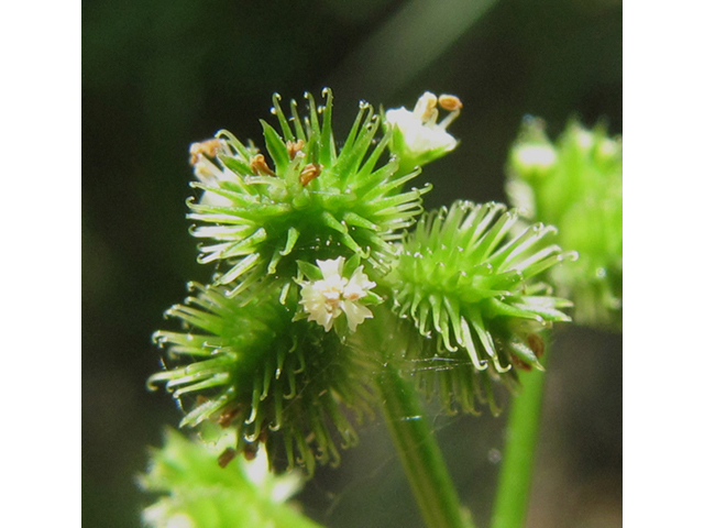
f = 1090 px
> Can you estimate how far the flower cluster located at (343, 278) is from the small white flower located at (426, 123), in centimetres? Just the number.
0.6
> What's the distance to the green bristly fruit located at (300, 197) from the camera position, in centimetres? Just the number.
2.4
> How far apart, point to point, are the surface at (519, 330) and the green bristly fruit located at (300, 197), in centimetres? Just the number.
0.6
